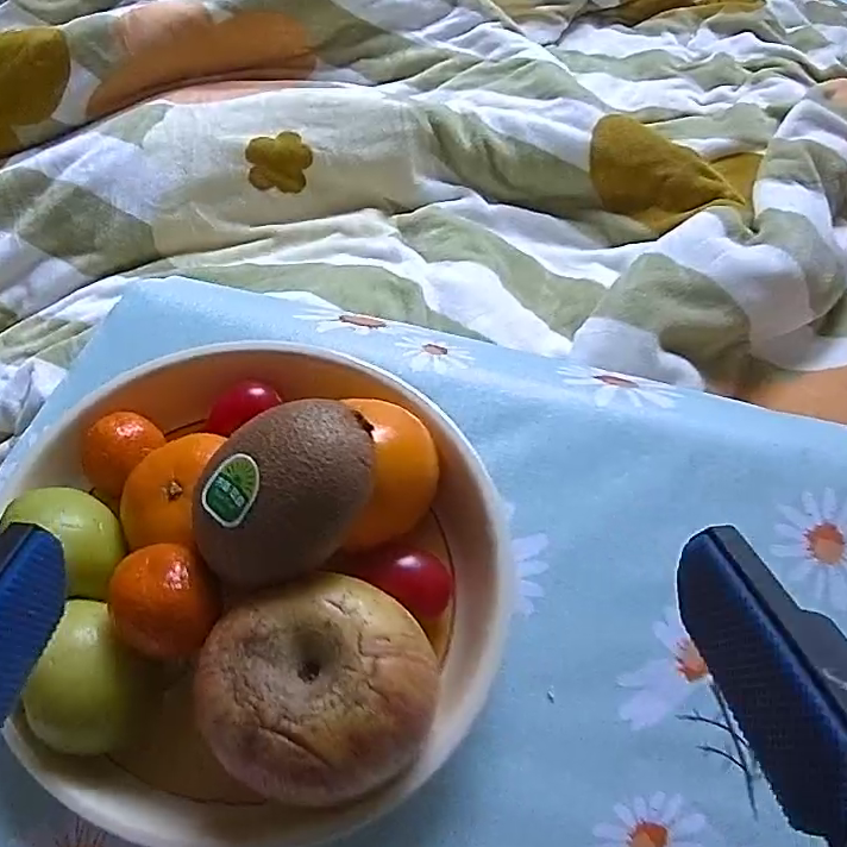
Query: Consider the bowl at (162, 795). Is the wrinkled brown apple at (314, 682) to its right or its left in the image?
Result: right
Query: Does the kiwi at (288, 483) stay within the width that fits between gripper fingers opened to 3.3 inches?
Result: yes
Query: Which vertical direction in the frame gets the kiwi at (288, 483) over to the wrinkled brown apple at (314, 682)?
Result: down
Query: What camera-frame translation would place the kiwi at (288, 483) exactly where the bowl at (162, 795) is (left/right, up/down, forward/back)?
Result: 1.9 inches left / 4.6 inches down / 0.2 inches forward
